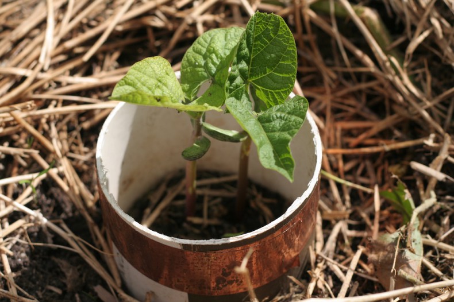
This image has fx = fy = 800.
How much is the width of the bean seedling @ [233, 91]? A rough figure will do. approximately 9 centimetres
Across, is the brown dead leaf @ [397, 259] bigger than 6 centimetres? no
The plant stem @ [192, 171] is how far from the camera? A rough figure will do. approximately 42 centimetres
